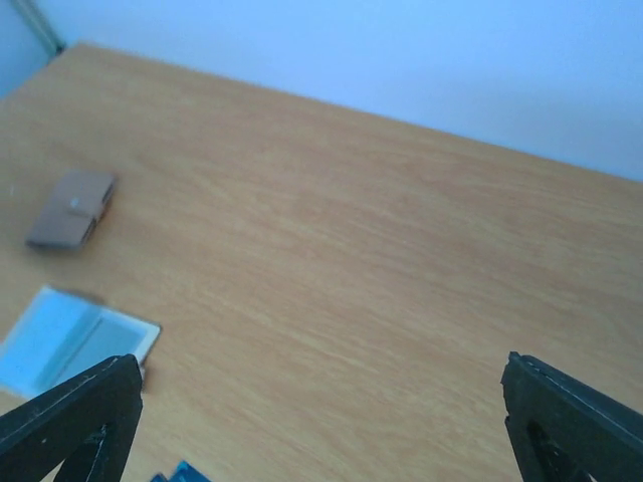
Query: What's the camera-distance offset of pixel <620, 355> beyond pixel <608, 443>?
A) 27.0cm
B) 48.4cm
Result: A
Query: What's the camera depth reading for pixel <19, 355>?
A) 16.5cm
B) 38.8cm
C) 10.8cm
D) 25.3cm
Result: B
Query: How far apart, point to point, are pixel <226, 175> and pixel <19, 355>?
A) 28.9cm
B) 48.3cm
C) 17.3cm
Result: A
Query: which one closer to camera, pixel <168, 315> or pixel <243, 137>?
A) pixel <168, 315>
B) pixel <243, 137>
Result: A
